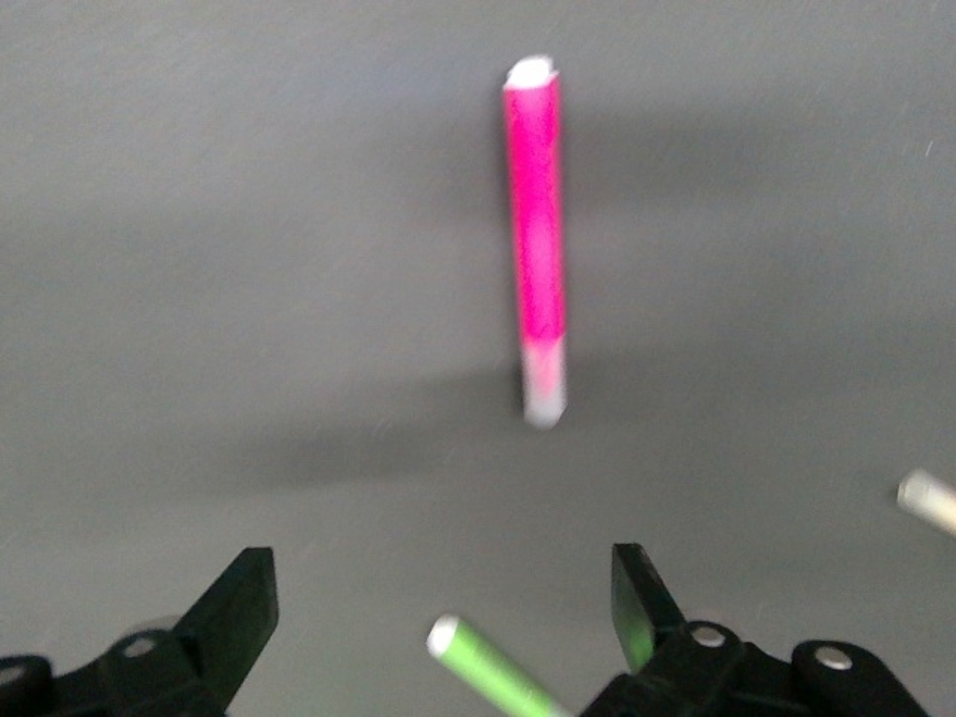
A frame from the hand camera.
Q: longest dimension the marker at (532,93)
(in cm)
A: Best guess, 14.5 centimetres.
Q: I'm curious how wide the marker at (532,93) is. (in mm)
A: Probably around 17 millimetres.
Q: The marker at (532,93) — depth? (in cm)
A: Somewhere near 18.9 centimetres.
